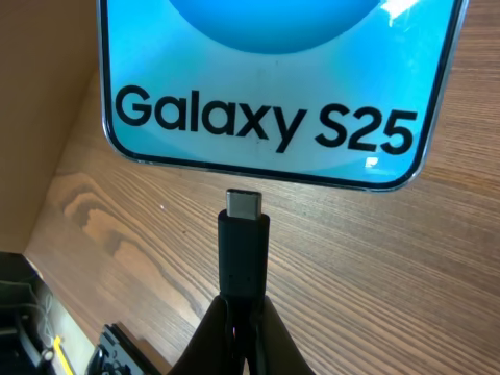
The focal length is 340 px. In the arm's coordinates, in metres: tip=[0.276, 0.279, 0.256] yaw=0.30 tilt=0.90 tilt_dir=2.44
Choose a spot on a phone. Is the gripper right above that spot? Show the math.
Phone: pixel (270, 89)
Going straight down, the gripper lands at: (409, 296)
Error right in the picture ~ 0.028 m, ignoring height (the point only appears left of the landing spot because of the viewpoint)
Error up in the picture ~ 0.044 m
Picture right, in the arm's axes = (cos(yaw), sin(yaw)) = (cos(0.30), sin(0.30)) = (0.955, 0.296)
Picture up, in the arm's axes = (-sin(yaw), cos(yaw)) = (-0.296, 0.955)
Move = error right * picture right + error up * picture up = 0.028 * (0.955, 0.296) + 0.044 * (-0.296, 0.955) = (0.014, 0.050) m
New position = tip + move = (0.276, 0.279) + (0.014, 0.050) = (0.290, 0.329) m
Length of the move = sqrt(0.014**2 + 0.050**2) = 0.052 m
Lined up (within 0.02 m)? 0.052 >= 0.02, so no
